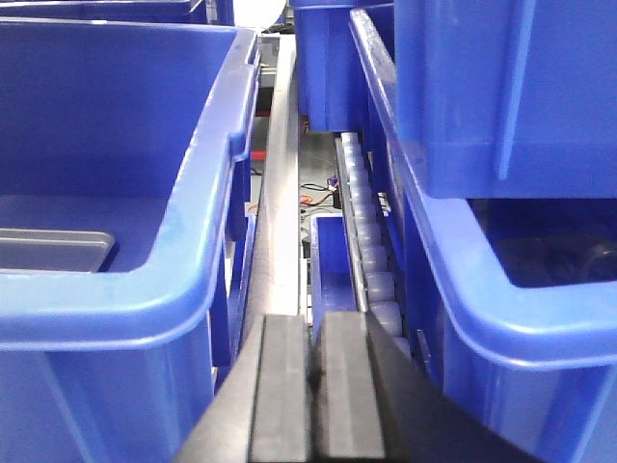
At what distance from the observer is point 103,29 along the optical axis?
405 millimetres

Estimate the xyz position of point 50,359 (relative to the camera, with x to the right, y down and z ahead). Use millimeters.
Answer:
(-79, 44, 147)

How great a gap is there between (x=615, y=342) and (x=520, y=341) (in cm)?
2.6

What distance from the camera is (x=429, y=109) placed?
0.18 m

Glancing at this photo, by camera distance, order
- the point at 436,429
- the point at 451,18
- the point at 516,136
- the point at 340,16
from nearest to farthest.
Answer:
the point at 436,429 → the point at 451,18 → the point at 516,136 → the point at 340,16

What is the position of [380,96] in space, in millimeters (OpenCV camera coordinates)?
(45, -74, 299)

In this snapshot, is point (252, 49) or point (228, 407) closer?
point (228, 407)

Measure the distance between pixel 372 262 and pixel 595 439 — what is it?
279 mm

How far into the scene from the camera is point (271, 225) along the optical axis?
16.35 inches

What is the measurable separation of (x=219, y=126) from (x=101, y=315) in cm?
13.4

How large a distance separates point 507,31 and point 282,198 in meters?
0.30

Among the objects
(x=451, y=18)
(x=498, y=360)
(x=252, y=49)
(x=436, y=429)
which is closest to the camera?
(x=436, y=429)

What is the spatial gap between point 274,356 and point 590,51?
0.15 m

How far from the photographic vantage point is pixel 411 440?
7.0 centimetres

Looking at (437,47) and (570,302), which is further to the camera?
(437,47)

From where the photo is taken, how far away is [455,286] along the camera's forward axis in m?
0.15

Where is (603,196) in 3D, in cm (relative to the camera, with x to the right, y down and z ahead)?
(13.4, -0.9, 21.8)

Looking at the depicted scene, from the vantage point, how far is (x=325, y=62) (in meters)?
0.59

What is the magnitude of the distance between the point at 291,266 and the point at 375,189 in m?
0.18

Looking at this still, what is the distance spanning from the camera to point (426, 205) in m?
0.19

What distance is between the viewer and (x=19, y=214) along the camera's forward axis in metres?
0.46

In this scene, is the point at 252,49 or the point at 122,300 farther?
the point at 252,49

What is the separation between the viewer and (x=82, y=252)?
0.41m
